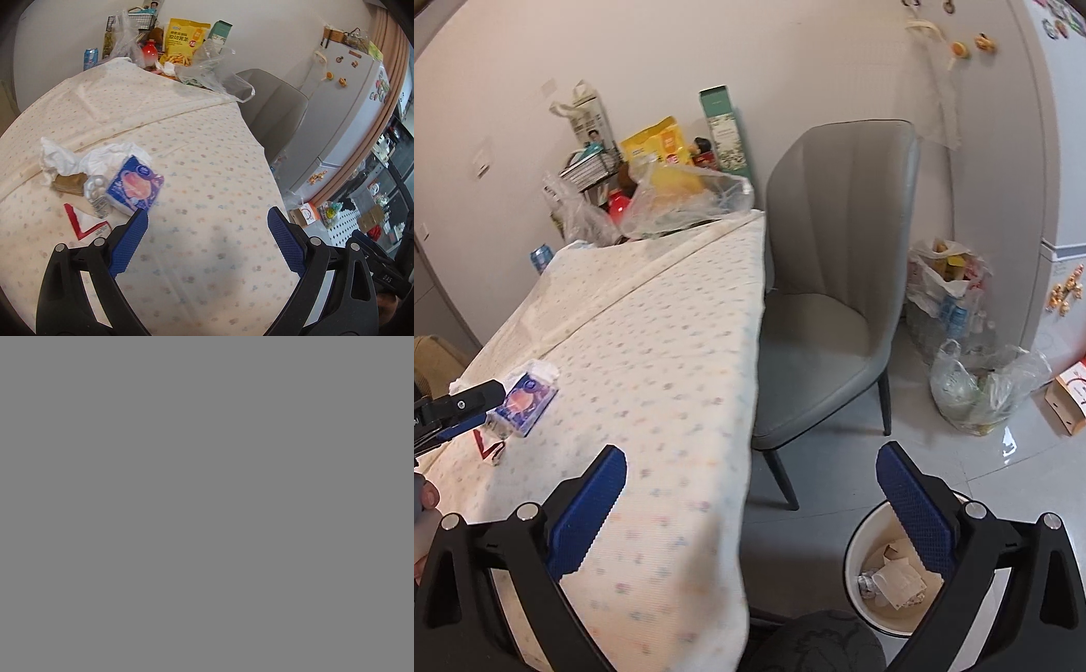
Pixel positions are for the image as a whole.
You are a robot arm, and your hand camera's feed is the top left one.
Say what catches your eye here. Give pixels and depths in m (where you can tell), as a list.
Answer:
- blue tissue pack (134, 185): 0.171 m
- tabletop (207, 155): 0.291 m
- small clear wrapper (95, 192)

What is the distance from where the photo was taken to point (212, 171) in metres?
0.267

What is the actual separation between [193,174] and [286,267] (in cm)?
20.4

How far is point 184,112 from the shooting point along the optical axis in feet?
1.244

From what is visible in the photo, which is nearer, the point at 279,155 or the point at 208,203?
the point at 208,203

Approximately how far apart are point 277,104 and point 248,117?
0.572ft

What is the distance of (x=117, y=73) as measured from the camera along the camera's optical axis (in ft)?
1.207

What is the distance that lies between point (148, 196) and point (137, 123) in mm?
167

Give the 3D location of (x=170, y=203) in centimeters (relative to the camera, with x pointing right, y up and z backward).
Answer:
(-4.8, -4.9, -20.1)

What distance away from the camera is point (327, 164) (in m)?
0.890

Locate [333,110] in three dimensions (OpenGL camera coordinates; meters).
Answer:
(0.824, 0.358, -0.746)

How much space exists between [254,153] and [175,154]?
7.19 inches

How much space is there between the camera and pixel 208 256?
164 millimetres

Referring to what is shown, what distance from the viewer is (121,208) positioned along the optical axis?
0.154 metres

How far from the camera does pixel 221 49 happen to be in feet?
1.141

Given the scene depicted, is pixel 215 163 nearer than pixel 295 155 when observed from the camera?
Yes

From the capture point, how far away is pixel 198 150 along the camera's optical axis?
0.959ft
